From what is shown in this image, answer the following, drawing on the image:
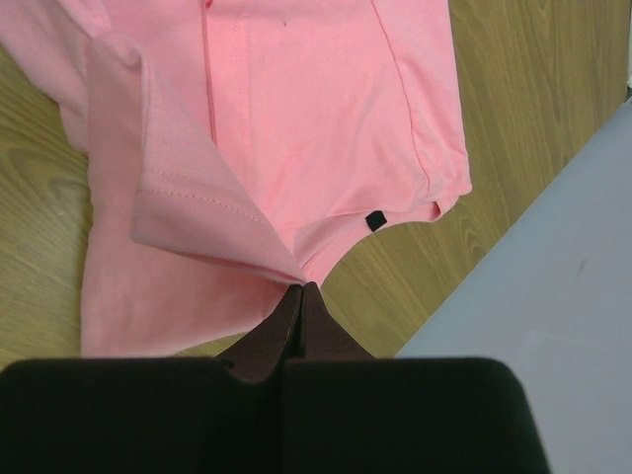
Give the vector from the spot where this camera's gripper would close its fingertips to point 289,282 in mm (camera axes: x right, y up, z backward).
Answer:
(-6, 3, -2)

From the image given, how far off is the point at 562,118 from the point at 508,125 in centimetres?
10.3

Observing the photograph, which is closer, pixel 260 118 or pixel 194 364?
pixel 194 364

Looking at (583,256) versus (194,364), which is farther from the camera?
(583,256)

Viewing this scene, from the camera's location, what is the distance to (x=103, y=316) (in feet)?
0.725

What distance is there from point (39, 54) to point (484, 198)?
1.276ft

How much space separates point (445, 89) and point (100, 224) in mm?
265

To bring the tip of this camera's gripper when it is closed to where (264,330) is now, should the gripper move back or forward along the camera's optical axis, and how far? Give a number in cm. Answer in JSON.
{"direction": "back", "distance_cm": 5.2}

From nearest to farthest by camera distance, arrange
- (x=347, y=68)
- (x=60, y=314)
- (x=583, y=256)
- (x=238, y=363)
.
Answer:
(x=238, y=363)
(x=60, y=314)
(x=347, y=68)
(x=583, y=256)

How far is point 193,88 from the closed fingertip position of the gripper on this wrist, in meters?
0.136

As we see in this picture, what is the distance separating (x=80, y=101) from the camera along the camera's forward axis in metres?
0.182

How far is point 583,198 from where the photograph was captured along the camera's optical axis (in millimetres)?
484

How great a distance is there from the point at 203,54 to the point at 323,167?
0.347 ft

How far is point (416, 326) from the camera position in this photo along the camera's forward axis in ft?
1.448

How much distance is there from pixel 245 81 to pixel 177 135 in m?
0.101

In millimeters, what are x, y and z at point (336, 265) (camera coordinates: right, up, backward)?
(16, -21, -333)

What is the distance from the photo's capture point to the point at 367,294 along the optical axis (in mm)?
372

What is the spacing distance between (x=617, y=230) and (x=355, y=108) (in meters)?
0.380

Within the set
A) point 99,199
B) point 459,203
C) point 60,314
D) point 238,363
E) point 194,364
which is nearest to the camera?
point 194,364

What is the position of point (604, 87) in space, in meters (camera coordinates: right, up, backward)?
(0.341, 0.182, -0.459)

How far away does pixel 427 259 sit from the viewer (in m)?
0.401

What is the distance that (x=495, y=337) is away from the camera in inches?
17.31

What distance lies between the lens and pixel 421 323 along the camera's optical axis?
0.446 m

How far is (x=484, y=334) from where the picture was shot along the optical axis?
44.4 centimetres

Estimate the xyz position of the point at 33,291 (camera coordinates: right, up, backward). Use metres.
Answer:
(-0.158, -0.029, -0.214)

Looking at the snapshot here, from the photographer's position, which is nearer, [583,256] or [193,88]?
[193,88]

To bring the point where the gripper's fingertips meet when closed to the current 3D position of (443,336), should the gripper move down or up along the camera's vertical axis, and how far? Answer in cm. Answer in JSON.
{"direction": "down", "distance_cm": 9.3}
